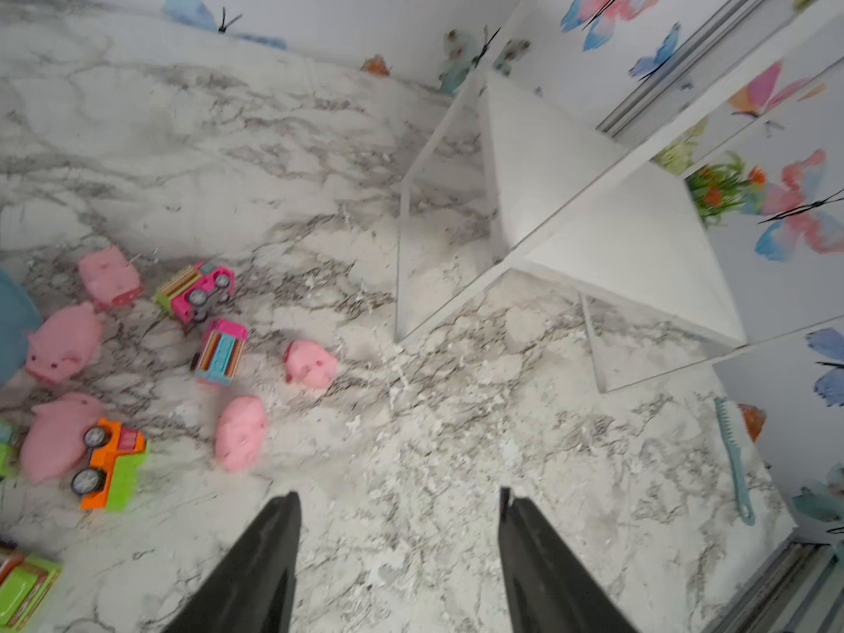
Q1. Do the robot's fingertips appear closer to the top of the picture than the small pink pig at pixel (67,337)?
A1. No

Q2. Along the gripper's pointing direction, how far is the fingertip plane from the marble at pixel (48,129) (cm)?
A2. 27.7 cm

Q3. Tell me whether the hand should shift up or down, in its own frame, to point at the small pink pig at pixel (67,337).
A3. Down

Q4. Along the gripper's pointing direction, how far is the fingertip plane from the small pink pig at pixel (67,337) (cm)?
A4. 14.5 cm

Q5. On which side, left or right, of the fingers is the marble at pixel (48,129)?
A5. Left

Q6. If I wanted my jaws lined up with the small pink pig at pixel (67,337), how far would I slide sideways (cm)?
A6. Left by 20.8 cm

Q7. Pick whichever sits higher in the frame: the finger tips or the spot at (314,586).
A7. The finger tips

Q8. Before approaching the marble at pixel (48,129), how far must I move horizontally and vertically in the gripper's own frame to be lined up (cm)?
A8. Left by 28.3 cm, up by 5.4 cm

